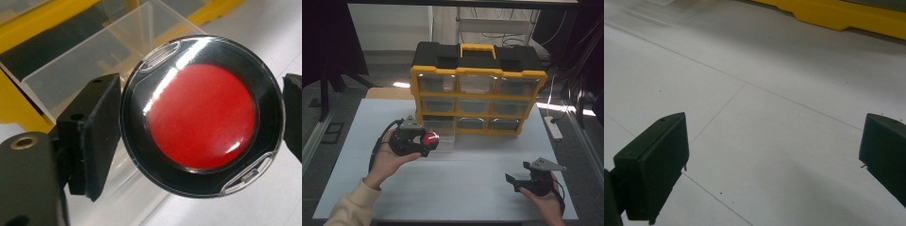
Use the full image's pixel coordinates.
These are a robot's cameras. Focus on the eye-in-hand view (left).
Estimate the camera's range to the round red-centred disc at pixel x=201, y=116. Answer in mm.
Somewhere near 90 millimeters.

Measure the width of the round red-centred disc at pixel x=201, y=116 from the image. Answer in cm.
About 3.7 centimeters across.

